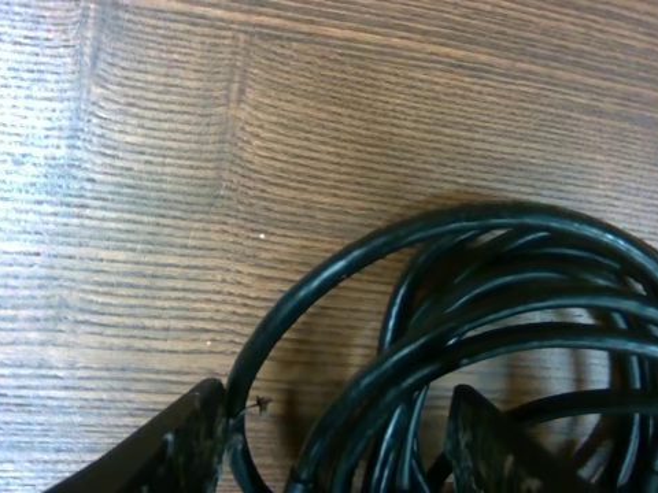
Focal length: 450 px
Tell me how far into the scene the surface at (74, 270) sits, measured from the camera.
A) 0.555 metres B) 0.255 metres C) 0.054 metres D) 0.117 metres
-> D
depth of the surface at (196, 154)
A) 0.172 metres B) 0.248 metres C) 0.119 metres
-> C
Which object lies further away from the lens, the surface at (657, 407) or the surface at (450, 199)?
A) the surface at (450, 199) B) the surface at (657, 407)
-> A
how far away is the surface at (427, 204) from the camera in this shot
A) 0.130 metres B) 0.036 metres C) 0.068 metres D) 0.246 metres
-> A
